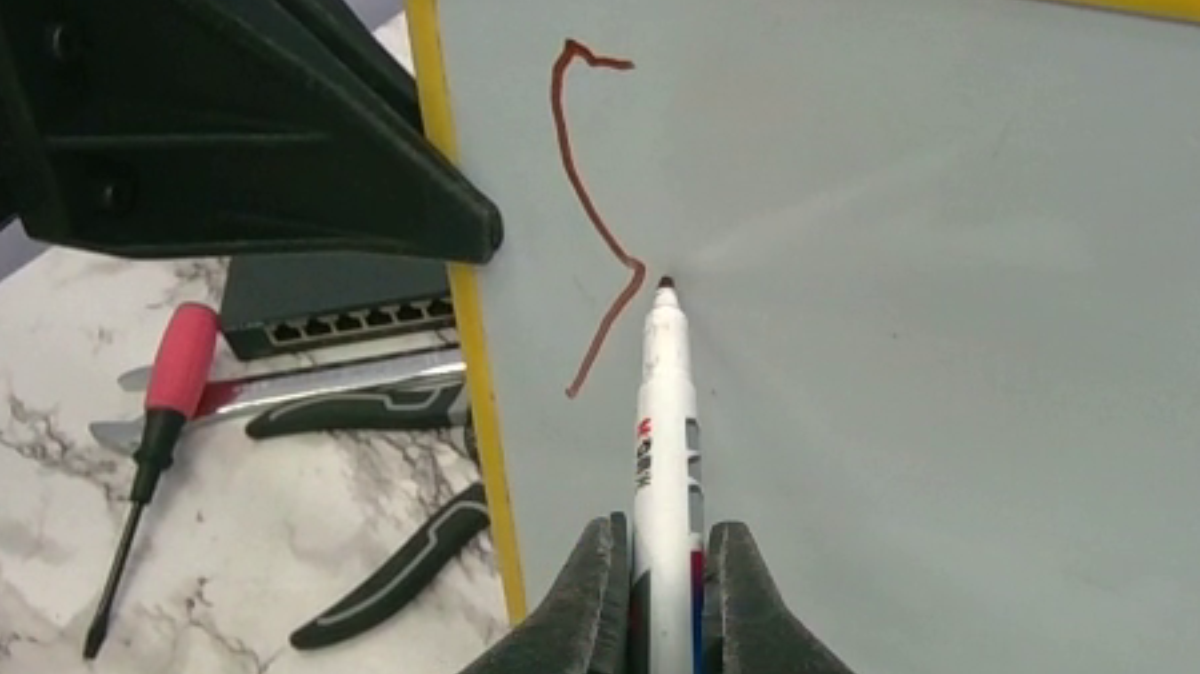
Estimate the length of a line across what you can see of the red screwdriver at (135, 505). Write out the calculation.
True size ≈ 16.0 cm
Edges: (85, 656), (202, 304)
Size in the image = √((202 − 85)² + (656 − 304)²) = 371 px
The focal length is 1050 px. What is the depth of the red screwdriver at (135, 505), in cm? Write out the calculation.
Distance from the camera = focal length × true size / size in the image = 1050 × 16.0 / 371 = 45.3 cm
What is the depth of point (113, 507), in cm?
44.9
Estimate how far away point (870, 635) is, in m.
0.243
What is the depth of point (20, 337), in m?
0.517
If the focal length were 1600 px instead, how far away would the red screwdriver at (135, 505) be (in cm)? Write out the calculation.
Distance from the camera = focal length × true size / size in the image = 1600 × 16.0 / 371 = 69.0 cm
